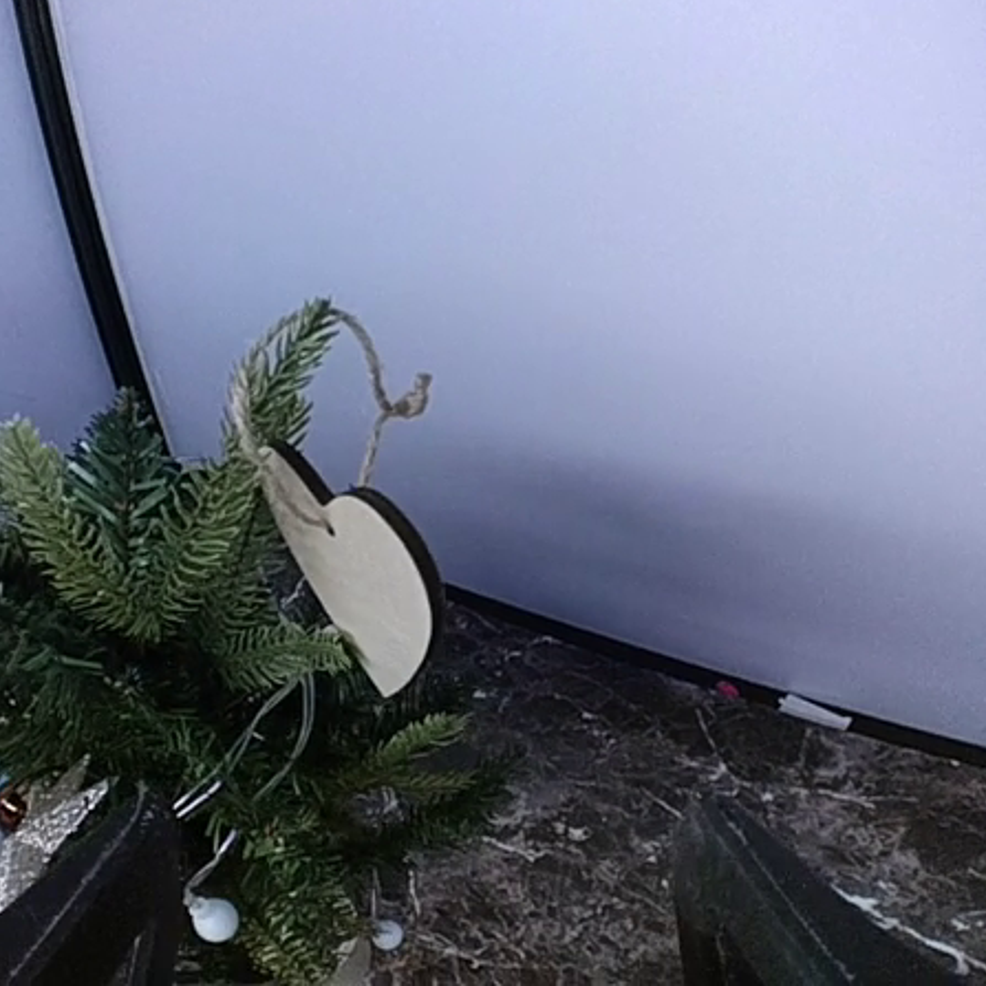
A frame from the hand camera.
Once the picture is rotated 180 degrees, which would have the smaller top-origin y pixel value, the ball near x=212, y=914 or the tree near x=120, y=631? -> The ball.
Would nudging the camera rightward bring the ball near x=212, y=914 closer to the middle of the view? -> No.
